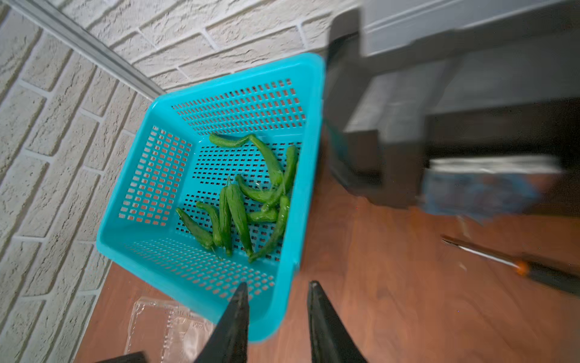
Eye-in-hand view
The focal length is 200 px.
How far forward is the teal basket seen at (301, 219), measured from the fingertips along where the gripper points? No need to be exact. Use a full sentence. Depth-wise, along the approach, the teal basket lies in front of the fingers by 77mm.
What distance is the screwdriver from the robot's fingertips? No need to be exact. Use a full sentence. The gap from the gripper tips to the screwdriver is around 208mm.
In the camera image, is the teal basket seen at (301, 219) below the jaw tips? No.
